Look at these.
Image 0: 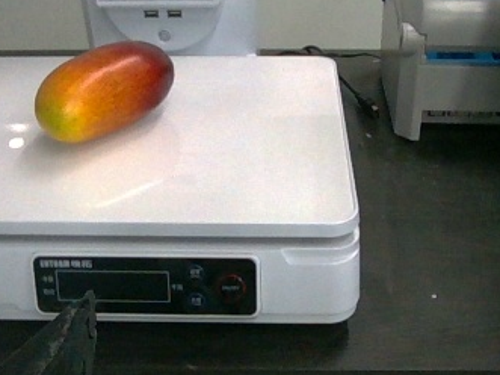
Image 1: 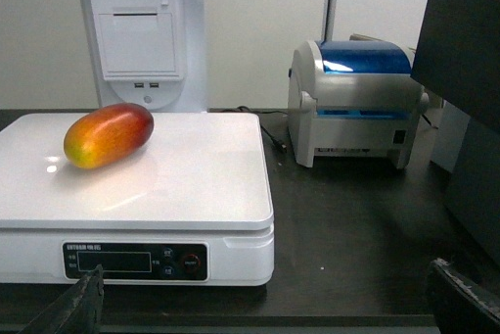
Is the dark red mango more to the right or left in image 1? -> Left
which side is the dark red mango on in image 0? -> Left
